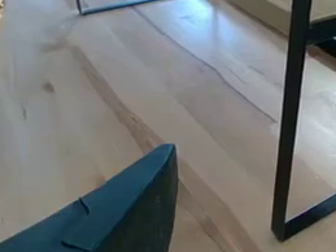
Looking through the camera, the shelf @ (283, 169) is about 223 mm away.
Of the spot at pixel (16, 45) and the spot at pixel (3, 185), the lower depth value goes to the spot at pixel (3, 185).
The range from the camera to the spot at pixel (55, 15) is 548 mm.
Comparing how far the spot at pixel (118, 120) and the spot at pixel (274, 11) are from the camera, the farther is the spot at pixel (118, 120).
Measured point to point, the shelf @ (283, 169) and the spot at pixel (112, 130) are 175 mm apart.
